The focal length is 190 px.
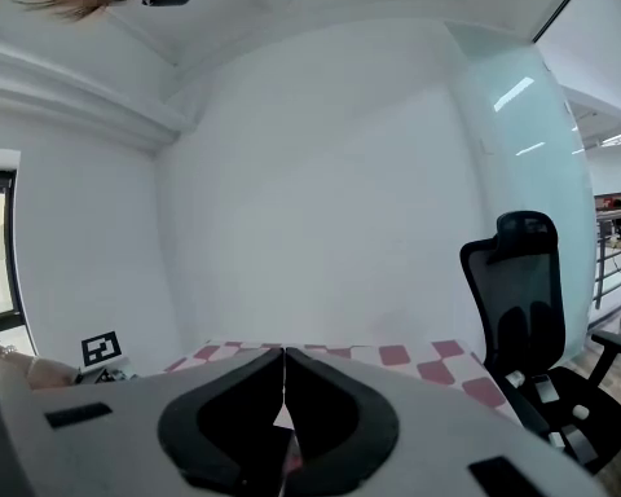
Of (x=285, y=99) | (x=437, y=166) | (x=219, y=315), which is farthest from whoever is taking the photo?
(x=219, y=315)

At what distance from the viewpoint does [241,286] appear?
116.9 cm

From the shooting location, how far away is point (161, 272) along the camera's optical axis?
1303mm

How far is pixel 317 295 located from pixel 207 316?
0.839 m

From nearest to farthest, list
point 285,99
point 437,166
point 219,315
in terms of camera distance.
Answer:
point 437,166 < point 285,99 < point 219,315

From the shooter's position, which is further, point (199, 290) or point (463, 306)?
point (199, 290)

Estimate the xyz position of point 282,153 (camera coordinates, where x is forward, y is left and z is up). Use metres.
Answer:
(1.034, 0.148, 0.539)

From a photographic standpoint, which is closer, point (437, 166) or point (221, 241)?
point (437, 166)

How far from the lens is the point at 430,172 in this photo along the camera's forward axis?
879mm

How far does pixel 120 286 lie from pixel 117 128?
112.3cm

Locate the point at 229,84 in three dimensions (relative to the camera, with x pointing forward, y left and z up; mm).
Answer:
(1069, 538, 1168)

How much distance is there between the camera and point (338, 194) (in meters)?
0.991

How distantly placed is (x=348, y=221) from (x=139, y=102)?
1.460 meters

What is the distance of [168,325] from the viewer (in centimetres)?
128.9

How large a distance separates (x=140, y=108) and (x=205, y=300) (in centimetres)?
139.4

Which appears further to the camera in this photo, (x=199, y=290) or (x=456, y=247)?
(x=199, y=290)

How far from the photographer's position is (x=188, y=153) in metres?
1.188

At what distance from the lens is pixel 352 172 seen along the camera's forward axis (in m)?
0.964

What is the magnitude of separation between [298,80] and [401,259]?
1.178 metres

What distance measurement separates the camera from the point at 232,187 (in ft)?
3.688

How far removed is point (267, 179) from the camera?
106.8cm

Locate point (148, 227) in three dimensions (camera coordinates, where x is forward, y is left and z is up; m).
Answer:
(1.229, 1.268, 0.171)

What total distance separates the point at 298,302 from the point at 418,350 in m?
0.746
